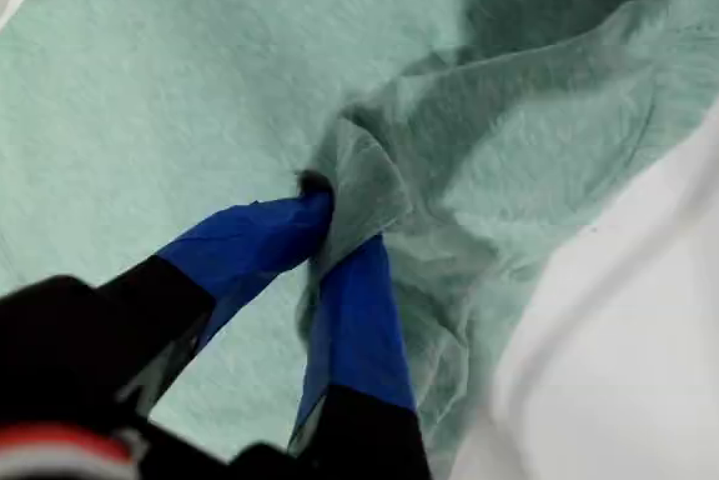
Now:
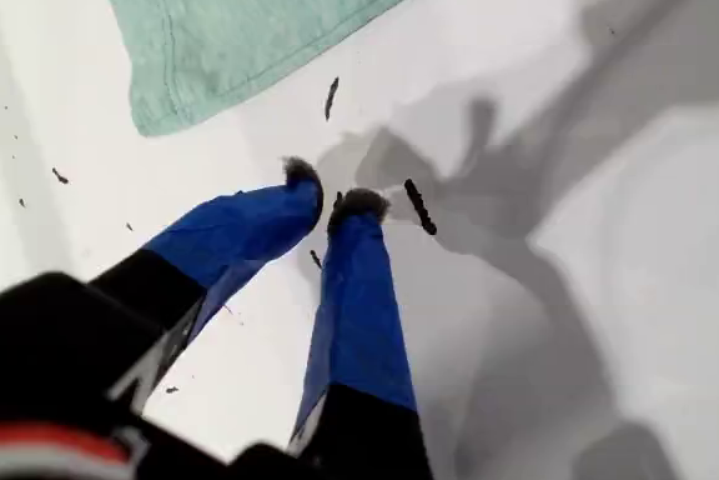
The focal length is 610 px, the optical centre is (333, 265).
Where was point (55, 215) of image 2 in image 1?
out of view
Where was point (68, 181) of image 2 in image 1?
out of view
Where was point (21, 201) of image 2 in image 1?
out of view
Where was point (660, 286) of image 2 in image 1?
out of view
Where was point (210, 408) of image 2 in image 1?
out of view
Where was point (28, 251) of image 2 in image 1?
out of view
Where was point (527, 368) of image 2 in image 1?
out of view
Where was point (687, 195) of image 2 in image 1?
out of view
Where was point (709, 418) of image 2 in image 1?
out of view
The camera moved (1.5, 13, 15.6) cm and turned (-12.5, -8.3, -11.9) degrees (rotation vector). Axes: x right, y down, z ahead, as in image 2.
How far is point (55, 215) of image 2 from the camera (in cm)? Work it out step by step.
Same point in image 1: out of view, so can't triangulate
Estimated depth: about 27.9 cm
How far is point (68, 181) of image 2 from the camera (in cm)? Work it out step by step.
Same point in image 1: out of view, so can't triangulate
Estimated depth: about 26.9 cm
